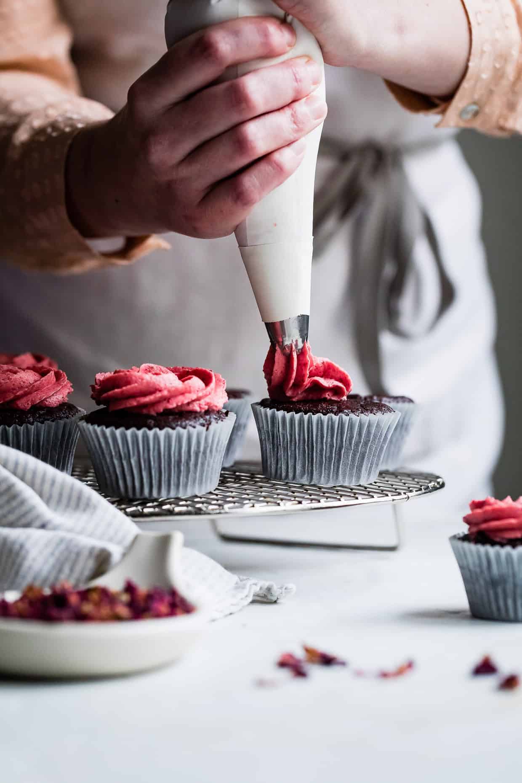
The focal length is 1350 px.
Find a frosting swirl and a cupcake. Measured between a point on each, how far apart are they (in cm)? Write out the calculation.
Frosting swirl: pixel (160, 389), depth ~ 62.8 cm
Cupcake: pixel (157, 431), depth ~ 62.7 cm
Offset across the image ~ 2.0 cm
Depth offset = 62.8 - 62.7 = 0.1 cm
Straight-line distance = sqrt(offset across the image**2 + depth offset**2) = sqrt(2.0**2 + 0.1**2) = 2.0 cm
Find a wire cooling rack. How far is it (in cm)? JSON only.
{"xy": [270, 494], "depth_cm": 60.3}
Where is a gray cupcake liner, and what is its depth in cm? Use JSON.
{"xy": [156, 458], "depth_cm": 63.2}
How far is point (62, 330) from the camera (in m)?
0.88
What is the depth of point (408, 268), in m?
0.86
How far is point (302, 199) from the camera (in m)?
0.58
